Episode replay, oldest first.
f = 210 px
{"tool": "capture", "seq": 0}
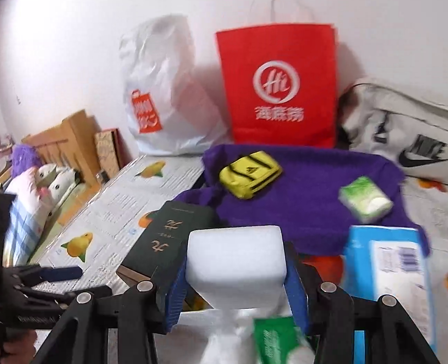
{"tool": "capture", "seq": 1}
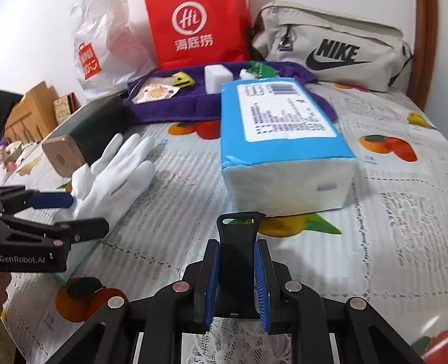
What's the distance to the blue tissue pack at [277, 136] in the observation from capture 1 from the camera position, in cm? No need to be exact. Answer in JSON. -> {"value_cm": 14}
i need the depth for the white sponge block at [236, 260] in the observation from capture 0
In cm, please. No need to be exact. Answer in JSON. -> {"value_cm": 10}
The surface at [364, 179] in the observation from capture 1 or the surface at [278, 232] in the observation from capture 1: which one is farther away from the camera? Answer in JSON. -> {"value": "surface at [364, 179] in the observation from capture 1"}
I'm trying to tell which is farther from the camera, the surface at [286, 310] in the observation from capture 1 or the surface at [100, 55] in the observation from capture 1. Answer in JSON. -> {"value": "surface at [100, 55] in the observation from capture 1"}
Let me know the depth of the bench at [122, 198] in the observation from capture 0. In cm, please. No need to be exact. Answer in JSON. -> {"value_cm": 41}
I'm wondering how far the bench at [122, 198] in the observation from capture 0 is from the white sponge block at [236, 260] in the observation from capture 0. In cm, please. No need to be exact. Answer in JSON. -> {"value_cm": 38}
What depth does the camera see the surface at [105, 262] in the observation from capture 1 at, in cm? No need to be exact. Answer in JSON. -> {"value_cm": 14}
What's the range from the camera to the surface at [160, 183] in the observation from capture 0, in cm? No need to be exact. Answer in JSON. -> {"value_cm": 43}
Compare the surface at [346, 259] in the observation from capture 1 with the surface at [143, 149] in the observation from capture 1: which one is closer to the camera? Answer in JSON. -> {"value": "surface at [346, 259] in the observation from capture 1"}
